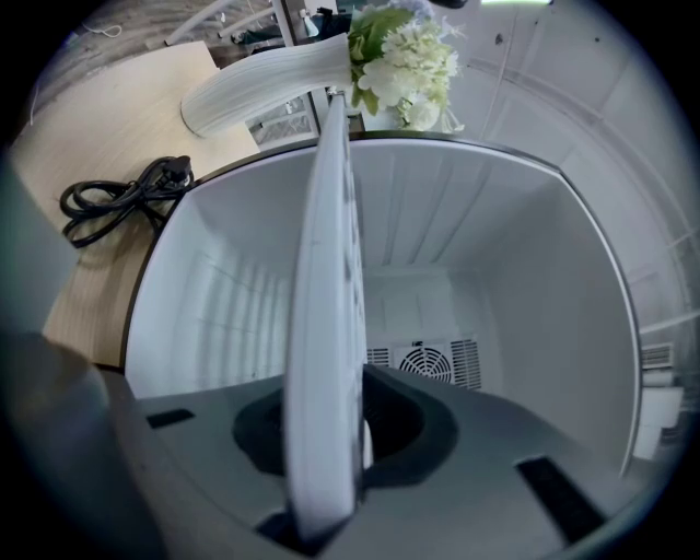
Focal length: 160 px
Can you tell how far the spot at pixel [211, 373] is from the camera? 133 millimetres
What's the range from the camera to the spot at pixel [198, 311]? 134 millimetres
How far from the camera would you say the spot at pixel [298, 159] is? 109 millimetres
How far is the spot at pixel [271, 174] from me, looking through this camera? 116 millimetres
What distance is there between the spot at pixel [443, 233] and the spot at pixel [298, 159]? 177 millimetres
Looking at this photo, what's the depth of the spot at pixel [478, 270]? 249 millimetres
